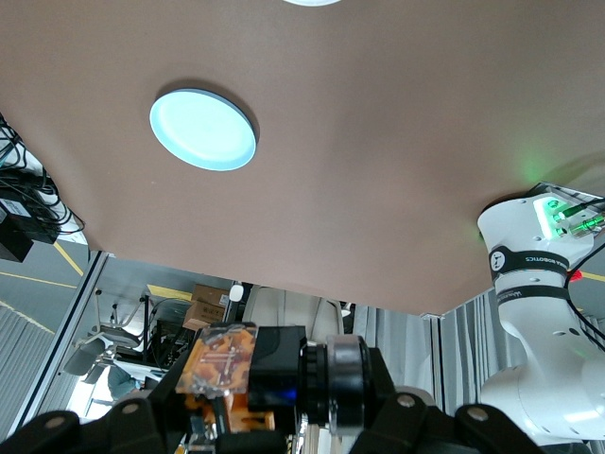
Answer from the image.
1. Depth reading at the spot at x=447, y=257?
92.5 cm
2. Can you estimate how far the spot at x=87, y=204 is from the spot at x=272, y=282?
58.6 cm
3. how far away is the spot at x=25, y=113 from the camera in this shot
67.7 cm
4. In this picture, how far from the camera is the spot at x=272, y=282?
121.8 cm
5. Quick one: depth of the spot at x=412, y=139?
60.6 cm
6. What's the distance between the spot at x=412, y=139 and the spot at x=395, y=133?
3.1 cm
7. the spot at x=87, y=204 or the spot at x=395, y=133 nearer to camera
the spot at x=395, y=133
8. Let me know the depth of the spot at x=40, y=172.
84.2 cm
